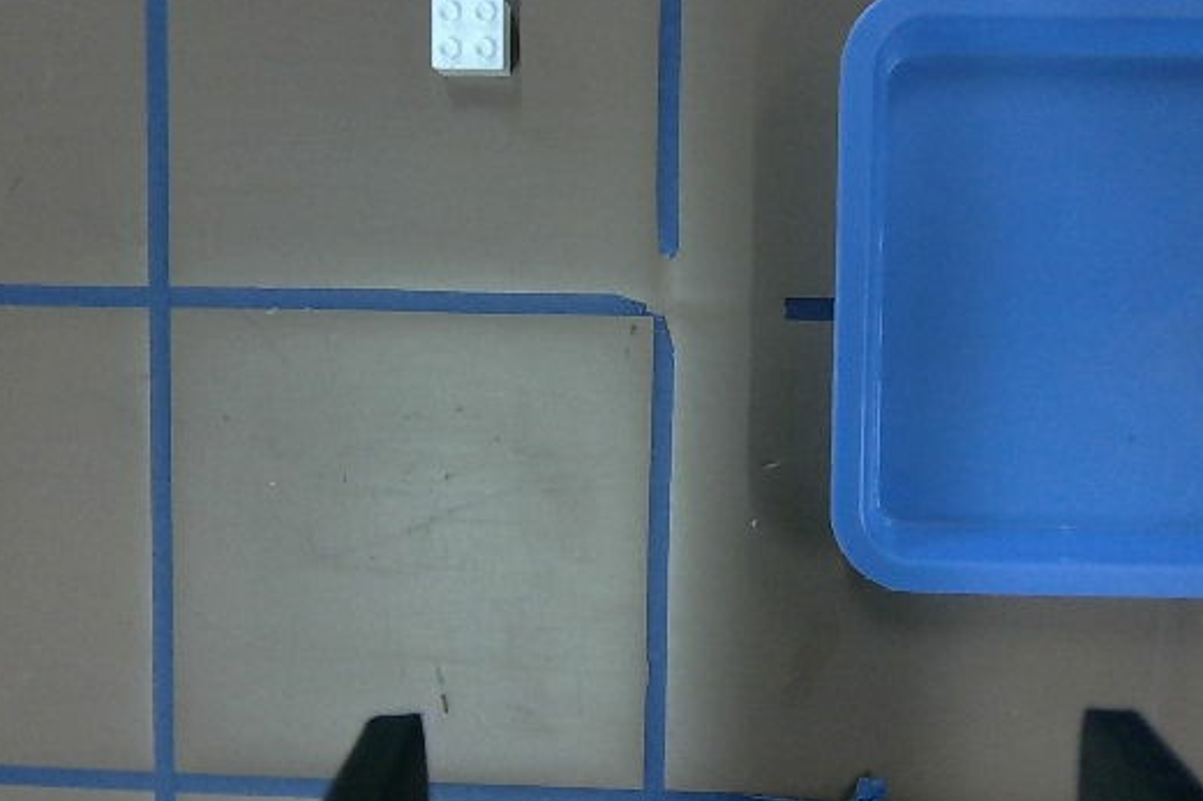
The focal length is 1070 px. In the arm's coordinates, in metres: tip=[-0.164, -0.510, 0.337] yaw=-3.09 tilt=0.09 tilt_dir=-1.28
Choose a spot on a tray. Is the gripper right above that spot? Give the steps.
Tray: pixel (1123, 294)
Spot straight below the gripper: (724, 439)
Offset right in the picture ~ 0.185 m
Offset up in the picture ~ 0.064 m
Picture right, in the arm's axes = (cos(yaw), sin(yaw)) = (cos(-3.09), sin(-3.09)) = (-0.999, -0.052)
Picture up, in the arm's axes = (-sin(yaw), cos(yaw)) = (0.052, -0.999)
Move = offset right * picture right + offset up * picture up = 0.185 * (-0.999, -0.052) + 0.064 * (0.052, -0.999) = (-0.181, -0.074) m
Goal = tip + move = (-0.164, -0.510) + (-0.181, -0.074) = (-0.345, -0.584) m
Distance to move = sqrt((-0.181)**2 + (-0.074)**2) = 0.196 m
Lined up (within 0.02 m)? 0.196 >= 0.02, so no
